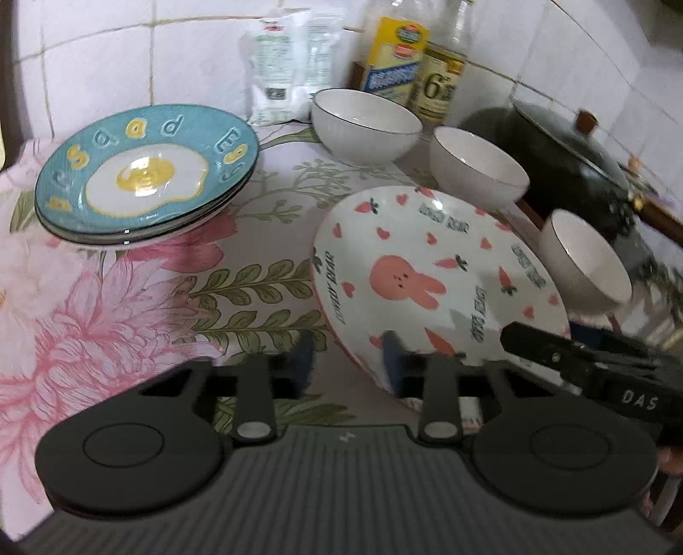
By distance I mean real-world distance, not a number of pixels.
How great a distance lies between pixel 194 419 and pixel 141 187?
0.226m

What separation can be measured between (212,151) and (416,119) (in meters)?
0.220

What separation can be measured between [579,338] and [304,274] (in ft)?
0.729

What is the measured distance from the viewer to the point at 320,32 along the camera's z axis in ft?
1.002

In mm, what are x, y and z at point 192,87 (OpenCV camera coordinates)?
(-189, -220, 320)

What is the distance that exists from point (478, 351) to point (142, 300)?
0.736ft

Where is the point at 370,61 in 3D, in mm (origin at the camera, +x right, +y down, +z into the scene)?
(32, -246, 329)

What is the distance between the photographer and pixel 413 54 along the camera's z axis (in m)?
0.331

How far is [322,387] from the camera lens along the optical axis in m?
0.167

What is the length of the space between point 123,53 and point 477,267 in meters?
0.449

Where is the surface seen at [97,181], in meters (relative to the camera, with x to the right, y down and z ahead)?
(-0.216, -0.072, 0.209)

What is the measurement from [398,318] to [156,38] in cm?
39.3

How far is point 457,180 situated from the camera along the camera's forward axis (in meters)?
0.288

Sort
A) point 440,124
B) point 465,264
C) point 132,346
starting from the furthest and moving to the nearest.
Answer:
1. point 440,124
2. point 465,264
3. point 132,346

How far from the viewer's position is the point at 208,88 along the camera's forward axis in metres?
0.330

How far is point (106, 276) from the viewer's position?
0.572 ft

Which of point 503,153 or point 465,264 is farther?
point 503,153

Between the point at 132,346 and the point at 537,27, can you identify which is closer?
the point at 132,346

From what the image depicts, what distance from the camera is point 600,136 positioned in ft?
2.366

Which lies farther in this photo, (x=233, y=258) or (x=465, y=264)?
(x=465, y=264)

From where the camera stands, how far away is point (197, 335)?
0.168 metres

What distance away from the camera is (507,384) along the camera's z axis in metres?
0.076

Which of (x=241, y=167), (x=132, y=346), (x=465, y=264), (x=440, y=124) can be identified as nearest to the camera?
(x=132, y=346)
